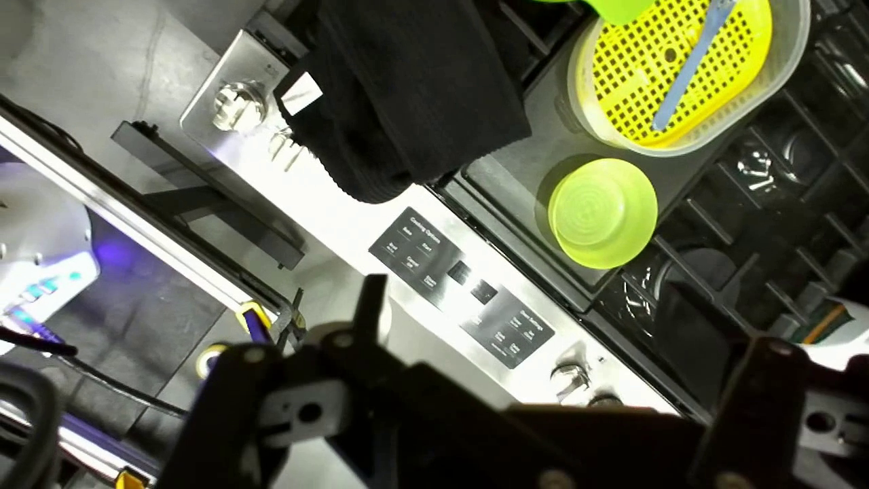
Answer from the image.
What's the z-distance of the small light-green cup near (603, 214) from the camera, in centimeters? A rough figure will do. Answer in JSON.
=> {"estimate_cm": 58}
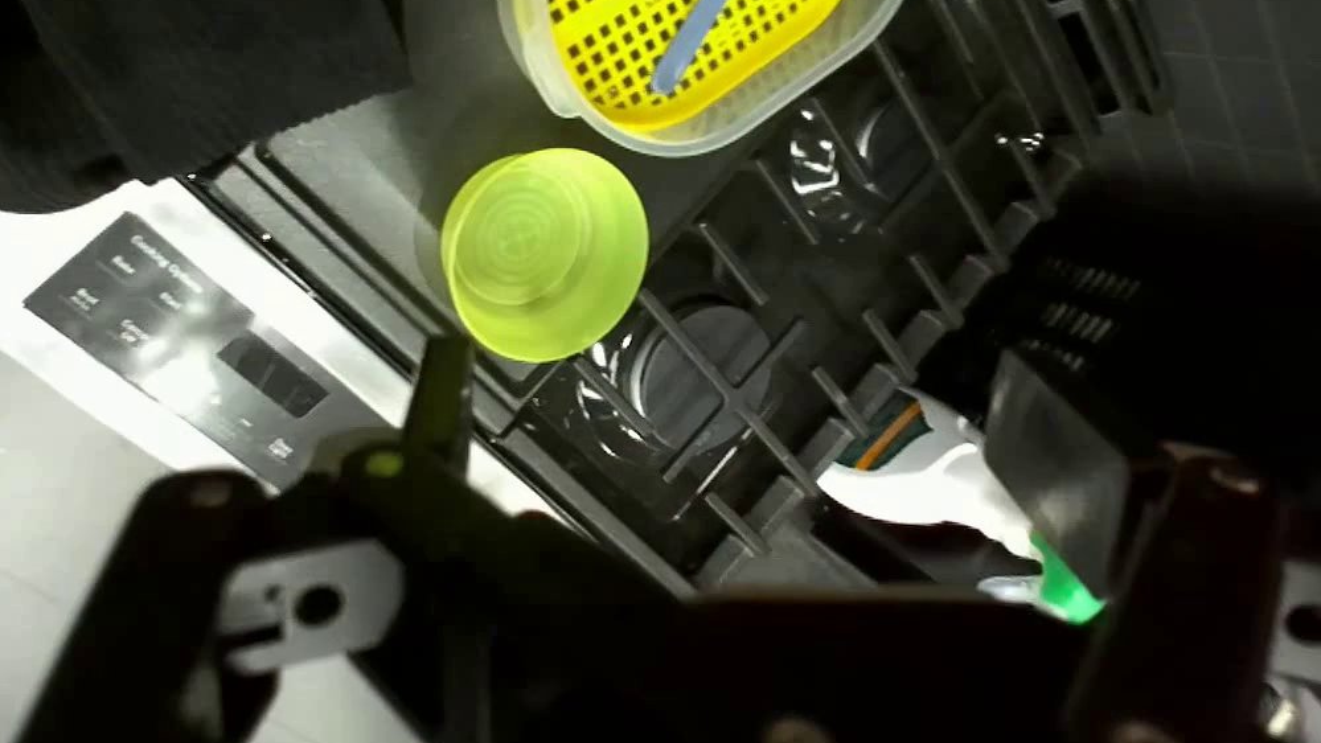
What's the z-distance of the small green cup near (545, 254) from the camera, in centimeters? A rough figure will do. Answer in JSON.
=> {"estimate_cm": 57}
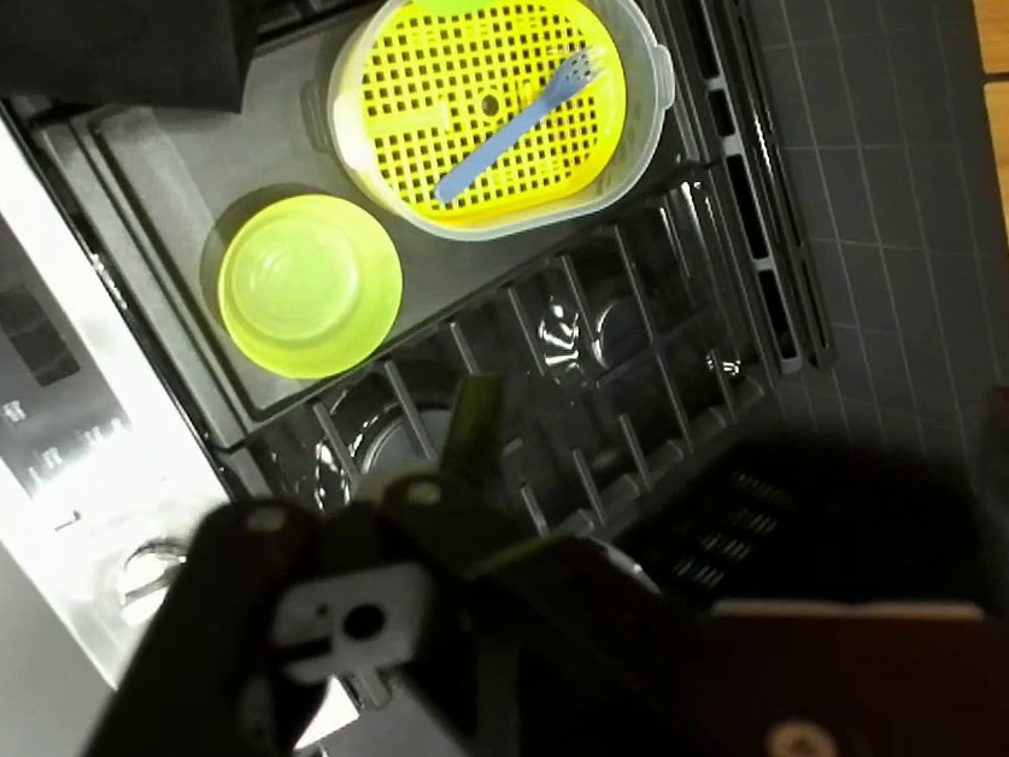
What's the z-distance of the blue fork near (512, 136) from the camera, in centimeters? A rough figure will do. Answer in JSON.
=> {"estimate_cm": 66}
